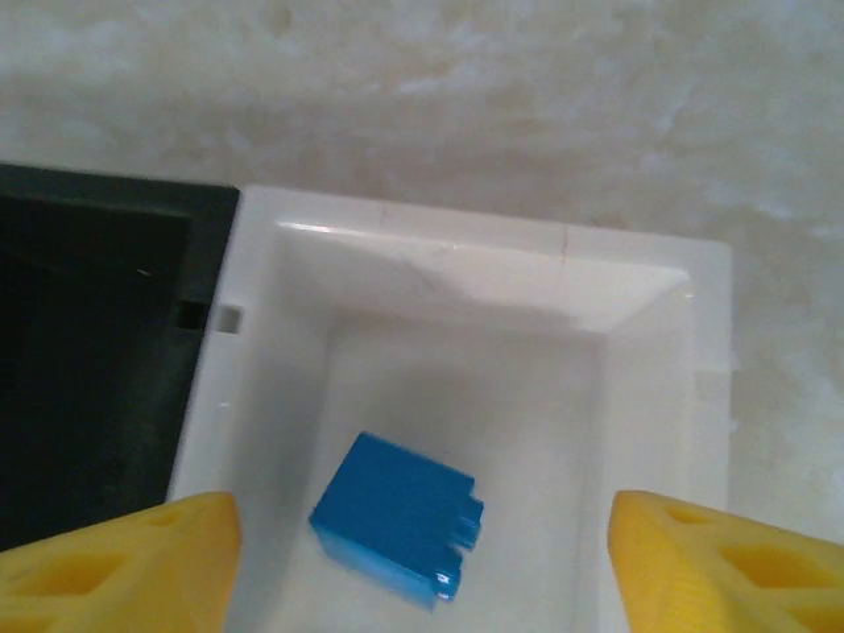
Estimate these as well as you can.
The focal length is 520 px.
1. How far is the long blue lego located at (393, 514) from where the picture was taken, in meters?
Roughly 0.152 m
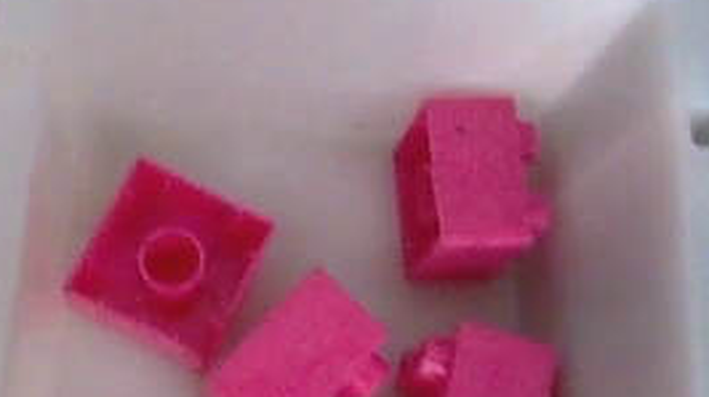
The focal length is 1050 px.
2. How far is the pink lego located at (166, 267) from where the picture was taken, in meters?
Roughly 0.209 m
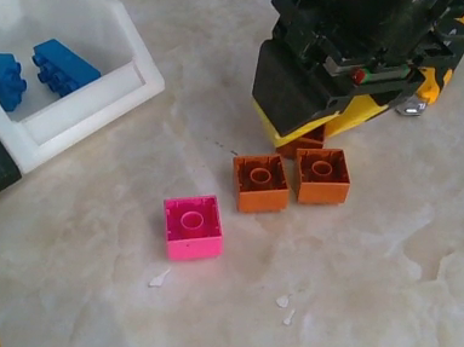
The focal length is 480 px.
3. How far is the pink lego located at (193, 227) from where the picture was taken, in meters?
Roughly 0.275 m
